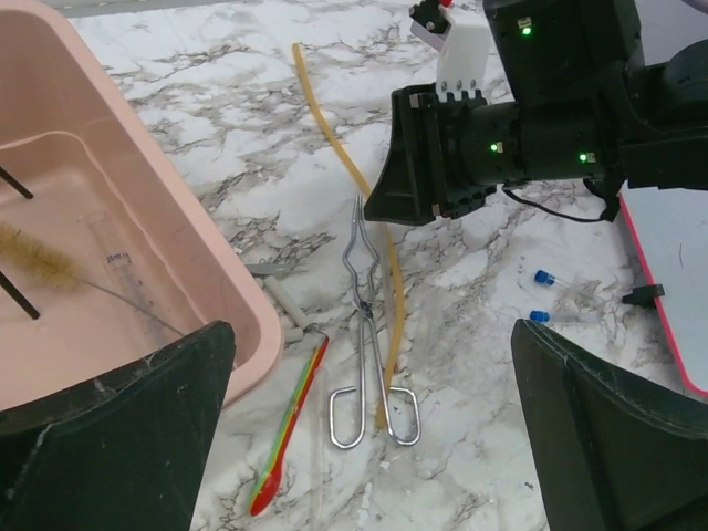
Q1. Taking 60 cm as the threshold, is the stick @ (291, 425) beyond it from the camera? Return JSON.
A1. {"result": false}

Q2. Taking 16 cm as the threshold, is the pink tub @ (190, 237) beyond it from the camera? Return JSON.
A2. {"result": true}

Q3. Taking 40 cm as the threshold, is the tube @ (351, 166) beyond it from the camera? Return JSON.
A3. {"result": true}

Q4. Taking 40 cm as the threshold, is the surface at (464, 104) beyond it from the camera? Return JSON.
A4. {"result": false}

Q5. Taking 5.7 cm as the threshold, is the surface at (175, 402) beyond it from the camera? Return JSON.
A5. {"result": true}

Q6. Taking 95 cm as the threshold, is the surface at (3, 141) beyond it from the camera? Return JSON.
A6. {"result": false}

